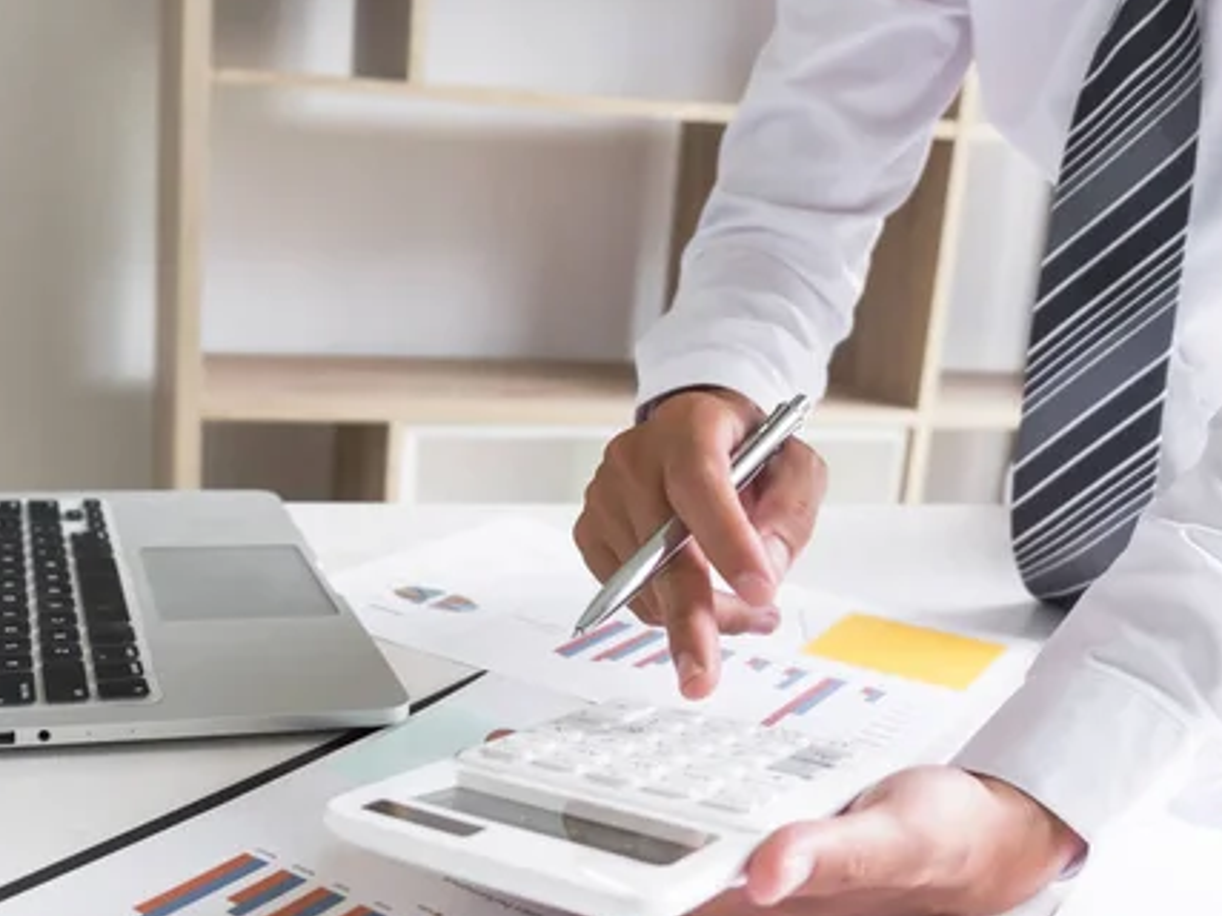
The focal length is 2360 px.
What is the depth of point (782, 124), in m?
1.161
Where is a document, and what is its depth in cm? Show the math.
Pixel: (628, 656)
Edge pixels: (336, 582), (1000, 702)
Size in the image = sqrt((1000 - 336)^2 + (702 - 582)^2) = 675 px
Physical size ≈ 28.5 cm
Depth = focal length * physical size / size in the image = 2360 * 28.5 / 675 = 99.6 cm
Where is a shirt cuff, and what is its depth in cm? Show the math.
Pixel: (1080, 745)
Edge pixels: (963, 748), (1191, 748)
Size in the image = 1191 - 963 = 228 px
Physical size ≈ 7.8 cm
Depth = focal length * physical size / size in the image = 2360 * 7.8 / 228 = 80.7 cm
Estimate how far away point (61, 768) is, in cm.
82.6
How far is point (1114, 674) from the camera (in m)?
0.813
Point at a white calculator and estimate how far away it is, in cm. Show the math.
Pixel: (608, 805)
Edge pixels: (339, 834), (900, 765)
Size in the image = sqrt((900 - 339)^2 + (834 - 765)^2) = 565 px
Physical size ≈ 17.7 cm
Depth = focal length * physical size / size in the image = 2360 * 17.7 / 565 = 73.9 cm
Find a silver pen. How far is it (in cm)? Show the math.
Pixel: (676, 530)
Edge pixels: (576, 636), (808, 402)
Size in the image = sqrt((808 - 576)^2 + (636 - 402)^2) = 330 px
Physical size ≈ 12.9 cm
Depth = focal length * physical size / size in the image = 2360 * 12.9 / 330 = 92.3 cm
